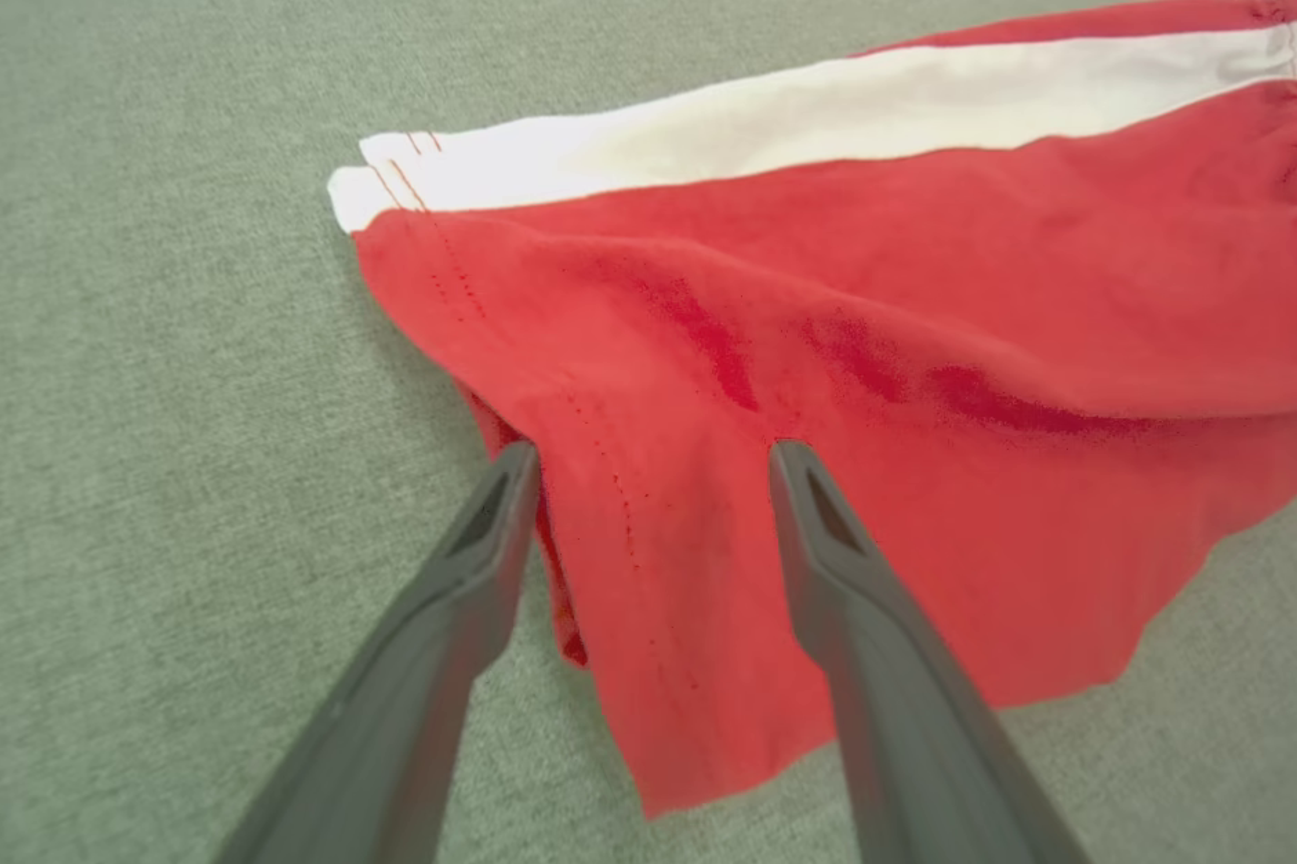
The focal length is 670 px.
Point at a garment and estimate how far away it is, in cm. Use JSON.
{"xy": [894, 376], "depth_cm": 16.0}
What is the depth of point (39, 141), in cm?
16.3
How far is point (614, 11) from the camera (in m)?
0.233
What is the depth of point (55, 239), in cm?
15.1
